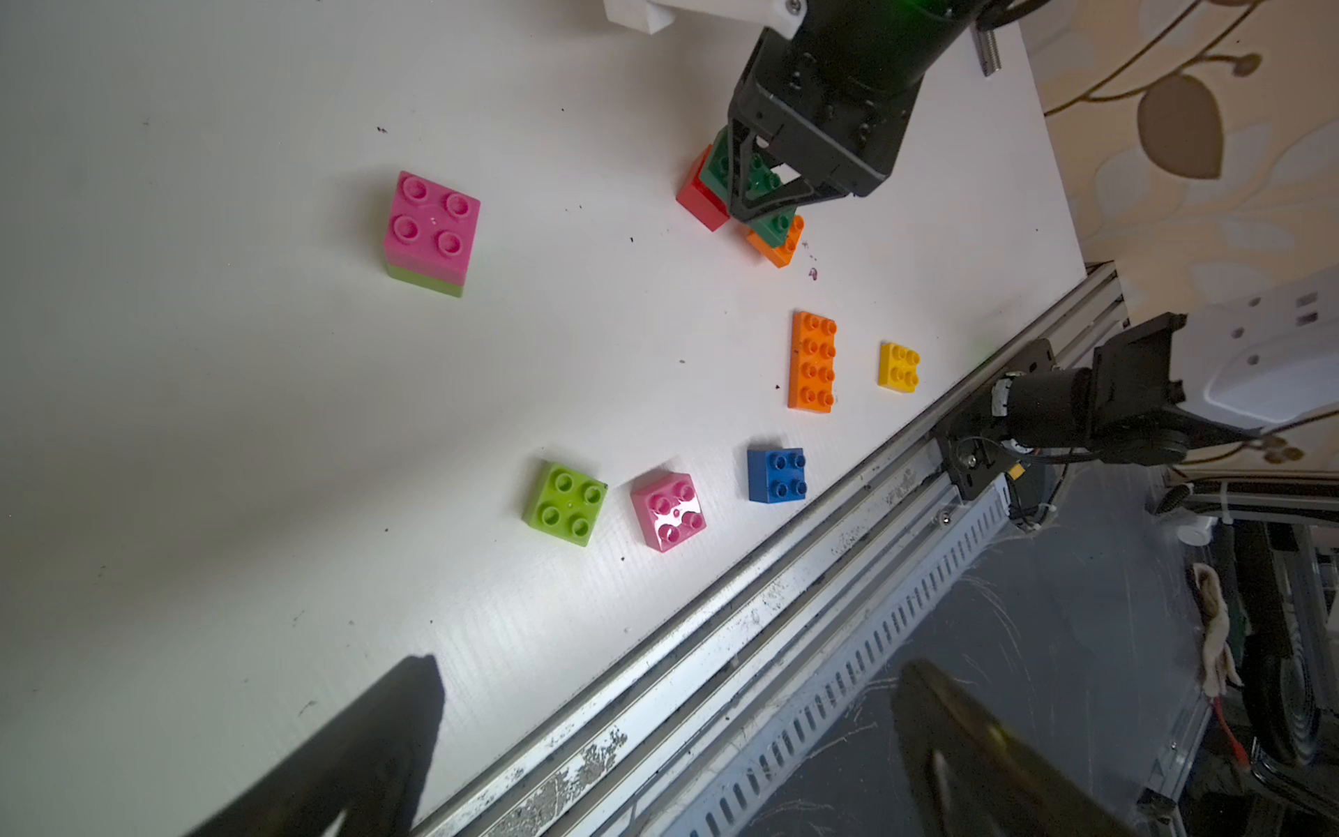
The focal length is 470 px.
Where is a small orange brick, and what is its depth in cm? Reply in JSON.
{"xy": [816, 329], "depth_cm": 32.2}
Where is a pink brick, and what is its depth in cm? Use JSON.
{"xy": [434, 216], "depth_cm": 19.4}
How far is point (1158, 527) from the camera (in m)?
0.570
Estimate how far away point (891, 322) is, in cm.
37.3
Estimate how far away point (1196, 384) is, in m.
0.286
